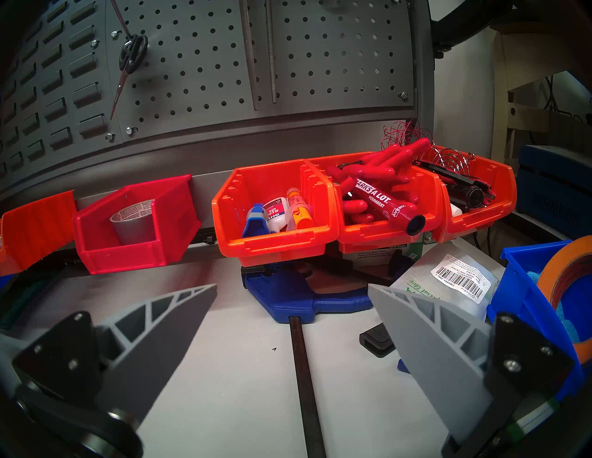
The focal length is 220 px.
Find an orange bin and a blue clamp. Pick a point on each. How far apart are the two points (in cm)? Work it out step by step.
Orange bin: at (253, 185), depth ~ 32.0 cm
Blue clamp: at (280, 288), depth ~ 27.8 cm
Difference in the image plane ~ 14.3 cm
Depth difference = 32.0 - 27.8 = 4.2 cm
Distance = sqrt(difference in the image plane**2 + depth difference**2) = sqrt(14.3**2 + 4.2**2) = 14.9 cm
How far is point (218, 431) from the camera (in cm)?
15.4
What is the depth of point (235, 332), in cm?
25.1
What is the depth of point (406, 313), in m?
0.08
